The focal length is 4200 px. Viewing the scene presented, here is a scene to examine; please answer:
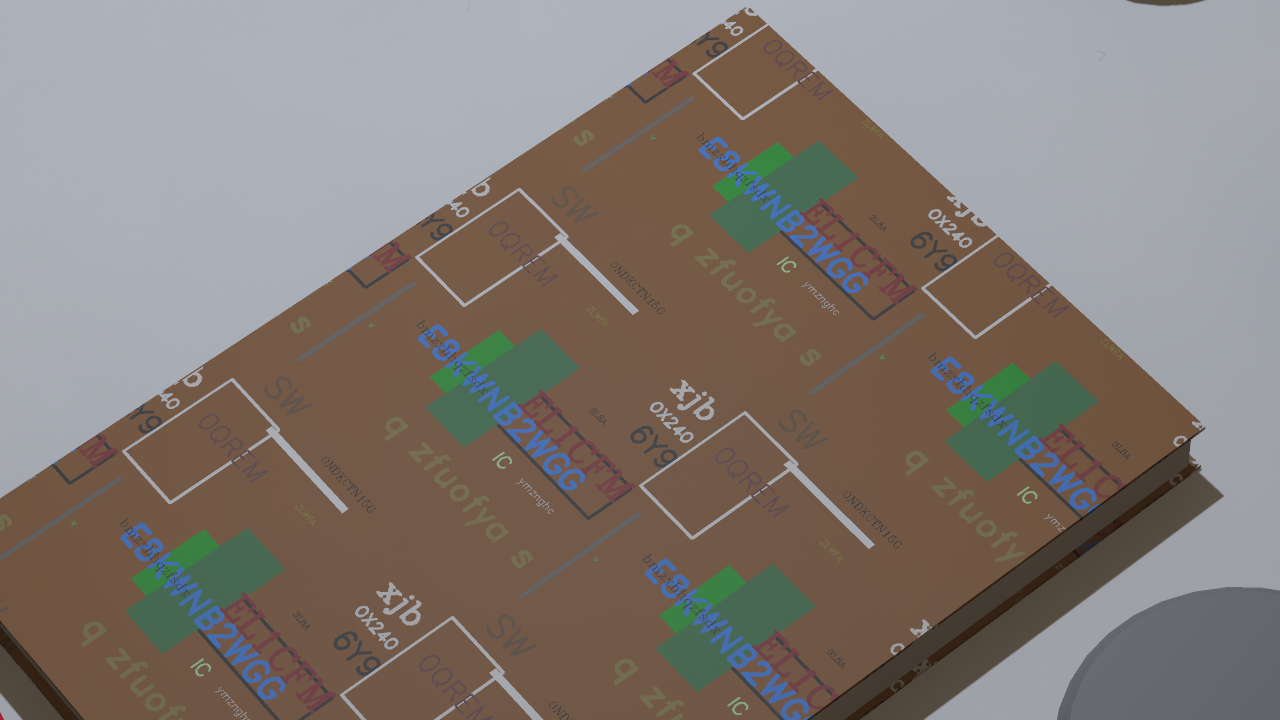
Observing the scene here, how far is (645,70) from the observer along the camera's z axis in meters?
0.882

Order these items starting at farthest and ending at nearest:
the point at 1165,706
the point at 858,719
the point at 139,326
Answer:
the point at 139,326, the point at 858,719, the point at 1165,706

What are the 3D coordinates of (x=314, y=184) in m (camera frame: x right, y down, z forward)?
(-0.067, -0.036, 0.869)

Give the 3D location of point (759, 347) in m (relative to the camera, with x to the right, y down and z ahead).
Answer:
(0.023, -0.002, 0.823)

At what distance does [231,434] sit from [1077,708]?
24.2 cm

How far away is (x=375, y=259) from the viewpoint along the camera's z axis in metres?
0.839

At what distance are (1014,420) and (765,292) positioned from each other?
5.7cm

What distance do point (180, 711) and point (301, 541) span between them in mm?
42

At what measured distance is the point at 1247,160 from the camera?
0.861 metres

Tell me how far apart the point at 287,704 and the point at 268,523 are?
40mm

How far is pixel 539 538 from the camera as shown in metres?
0.800

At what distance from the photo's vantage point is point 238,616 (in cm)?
79.3

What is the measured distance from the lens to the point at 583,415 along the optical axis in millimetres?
816

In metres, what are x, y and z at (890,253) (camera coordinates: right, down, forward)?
(0.050, -0.021, 0.834)

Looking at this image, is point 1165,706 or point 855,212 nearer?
point 1165,706

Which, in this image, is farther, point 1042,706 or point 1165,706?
point 1042,706

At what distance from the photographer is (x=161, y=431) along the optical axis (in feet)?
2.684

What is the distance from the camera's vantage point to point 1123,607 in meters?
0.802

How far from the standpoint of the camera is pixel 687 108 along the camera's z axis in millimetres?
857

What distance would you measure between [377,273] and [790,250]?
3.25 inches

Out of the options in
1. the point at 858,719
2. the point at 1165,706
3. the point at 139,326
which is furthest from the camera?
the point at 139,326

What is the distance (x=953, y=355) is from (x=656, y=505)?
67 mm
